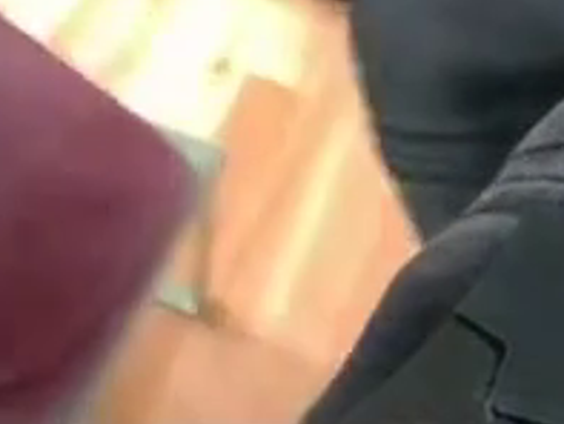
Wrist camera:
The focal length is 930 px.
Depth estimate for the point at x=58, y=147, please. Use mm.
327 mm or so.
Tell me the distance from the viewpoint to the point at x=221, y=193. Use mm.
I'd say 581 mm.
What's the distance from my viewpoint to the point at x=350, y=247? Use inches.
Its depth is about 22.5 in.
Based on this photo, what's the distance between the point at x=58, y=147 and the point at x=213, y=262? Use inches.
It comes to 9.4 in.
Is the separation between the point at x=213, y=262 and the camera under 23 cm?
no
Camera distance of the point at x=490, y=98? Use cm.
The camera is 13.2 cm from the point at x=490, y=98.
